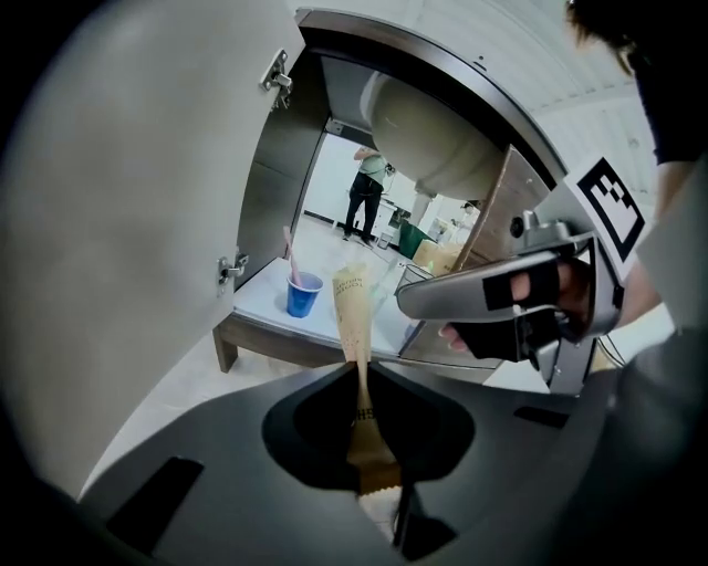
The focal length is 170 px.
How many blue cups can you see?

One.

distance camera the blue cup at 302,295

292 mm

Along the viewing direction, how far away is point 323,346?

304 mm

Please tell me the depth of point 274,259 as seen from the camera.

496 mm

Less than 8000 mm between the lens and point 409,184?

yes

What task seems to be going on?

You seem to be putting a paper packet into a cabinet or taking it out.

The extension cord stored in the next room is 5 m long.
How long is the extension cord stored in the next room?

The extension cord is 5 m long.

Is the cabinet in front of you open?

Yes, it is open.

